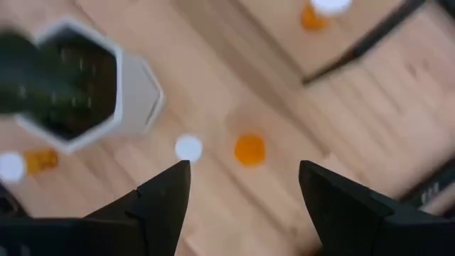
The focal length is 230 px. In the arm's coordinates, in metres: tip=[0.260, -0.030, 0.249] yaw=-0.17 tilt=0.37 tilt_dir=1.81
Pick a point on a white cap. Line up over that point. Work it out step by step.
White cap: pixel (13, 166)
Going straight down, the gripper lands at: (256, 140)
Offset right in the image ≈ -0.361 m
Offset up in the image ≈ -0.045 m
Image right, in the arm's axes = (cos(yaw), sin(yaw)) = (cos(-0.17), sin(-0.17)) = (0.986, -0.169)
Image up, in the arm's axes = (-sin(yaw), cos(yaw)) = (0.169, 0.986)
Move = offset right * image right + offset up * image up = -0.361 * (0.986, -0.169) + (-0.045) * (0.169, 0.986) = (-0.364, 0.017) m
Goal = tip + move = (0.260, -0.030) + (-0.364, 0.017) = (-0.104, -0.013) m
Length of the move = sqrt((-0.364)^2 + 0.017^2) = 0.364 m
Lined up before moving (within 0.02 m)? 0.364 >= 0.02, so no
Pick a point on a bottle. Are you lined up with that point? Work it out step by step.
Bottle: pixel (320, 18)
Going straight down, the gripper lands at: (256, 140)
Offset right in the image ≈ 0.075 m
Offset up in the image ≈ 0.149 m
Image right, in the arm's axes = (cos(yaw), sin(yaw)) = (cos(-0.17), sin(-0.17)) = (0.986, -0.169)
Image up, in the arm's axes = (-sin(yaw), cos(yaw)) = (0.169, 0.986)
Move = offset right * image right + offset up * image up = 0.075 * (0.986, -0.169) + 0.149 * (0.169, 0.986) = (0.099, 0.134) m
Goal = tip + move = (0.260, -0.030) + (0.099, 0.134) = (0.359, 0.104) m
Length of the move = sqrt(0.099^2 + 0.134^2) = 0.167 m
Lined up (within 0.02 m)? 0.167 >= 0.02, so no
